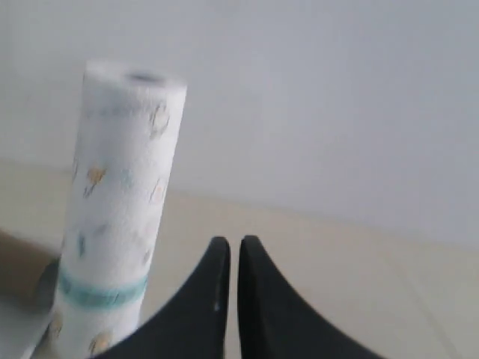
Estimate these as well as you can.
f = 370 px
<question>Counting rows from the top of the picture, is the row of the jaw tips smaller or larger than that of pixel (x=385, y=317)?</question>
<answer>smaller</answer>
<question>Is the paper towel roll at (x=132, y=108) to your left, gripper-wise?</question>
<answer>yes</answer>
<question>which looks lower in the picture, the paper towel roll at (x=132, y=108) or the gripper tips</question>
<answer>the gripper tips</answer>
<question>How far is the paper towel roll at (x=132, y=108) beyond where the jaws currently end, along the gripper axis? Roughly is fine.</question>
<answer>7 inches</answer>
